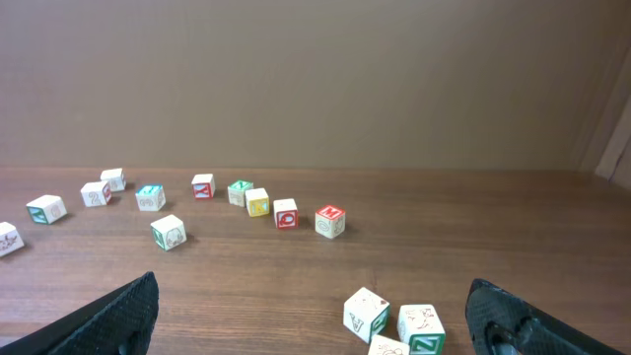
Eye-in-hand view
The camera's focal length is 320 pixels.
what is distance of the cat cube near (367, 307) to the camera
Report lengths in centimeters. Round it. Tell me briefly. In camera coordinates, the cat cube near (367, 307) has a depth of 29 centimeters.
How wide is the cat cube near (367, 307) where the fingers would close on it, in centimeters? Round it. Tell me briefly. The cat cube near (367, 307) is approximately 4 centimeters in width.
